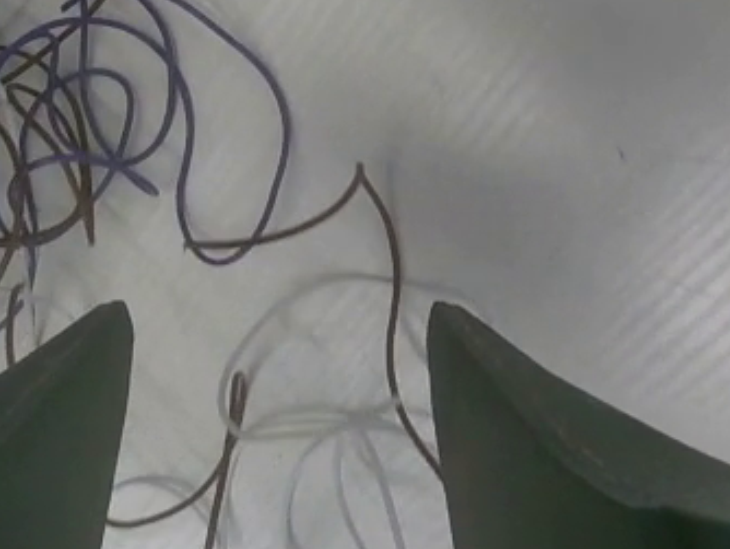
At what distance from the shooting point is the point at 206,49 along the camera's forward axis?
0.22 metres

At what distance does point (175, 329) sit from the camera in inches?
9.43

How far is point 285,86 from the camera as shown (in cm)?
22.0

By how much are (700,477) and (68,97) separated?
0.662 feet

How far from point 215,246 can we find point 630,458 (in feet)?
0.53

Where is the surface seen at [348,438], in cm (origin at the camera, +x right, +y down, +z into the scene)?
(-0.5, 4.4, 23.3)

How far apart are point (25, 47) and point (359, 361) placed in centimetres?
13.0

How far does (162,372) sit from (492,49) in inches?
4.99

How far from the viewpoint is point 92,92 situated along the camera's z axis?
0.759 feet

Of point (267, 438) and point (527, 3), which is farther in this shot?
point (267, 438)

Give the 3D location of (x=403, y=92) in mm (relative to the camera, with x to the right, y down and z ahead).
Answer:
(9, -45, 213)

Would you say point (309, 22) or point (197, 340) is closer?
point (309, 22)

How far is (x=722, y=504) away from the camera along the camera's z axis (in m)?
0.07

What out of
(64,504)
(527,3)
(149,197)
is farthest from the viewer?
(149,197)

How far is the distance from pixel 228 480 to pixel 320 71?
0.12 metres

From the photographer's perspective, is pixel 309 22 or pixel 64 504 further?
pixel 309 22

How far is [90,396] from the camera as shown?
0.394ft

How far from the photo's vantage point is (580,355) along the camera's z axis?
215mm

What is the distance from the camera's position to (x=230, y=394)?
0.24m

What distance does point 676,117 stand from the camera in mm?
200

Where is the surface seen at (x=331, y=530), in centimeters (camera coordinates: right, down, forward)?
(-1.0, 7.1, 23.9)

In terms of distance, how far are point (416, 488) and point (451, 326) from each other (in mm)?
103

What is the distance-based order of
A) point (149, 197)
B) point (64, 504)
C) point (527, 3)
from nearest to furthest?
point (64, 504)
point (527, 3)
point (149, 197)
